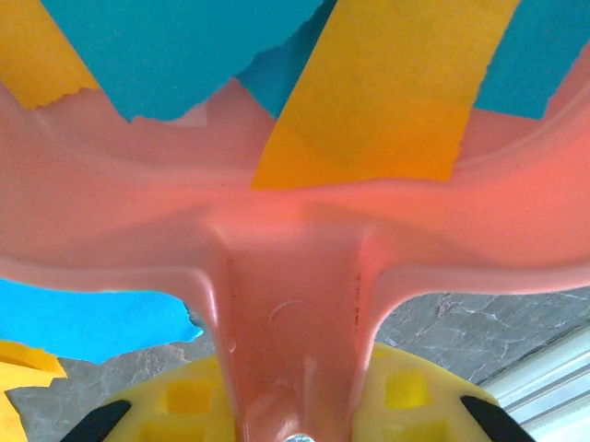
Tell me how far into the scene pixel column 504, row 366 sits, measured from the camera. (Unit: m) 0.182 m
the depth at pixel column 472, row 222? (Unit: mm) 63 mm
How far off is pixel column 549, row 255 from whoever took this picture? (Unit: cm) 5.8 cm
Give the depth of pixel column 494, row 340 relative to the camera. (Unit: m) 0.167 m
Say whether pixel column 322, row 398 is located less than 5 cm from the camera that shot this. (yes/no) No
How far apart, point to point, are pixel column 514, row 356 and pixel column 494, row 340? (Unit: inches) 0.9 in
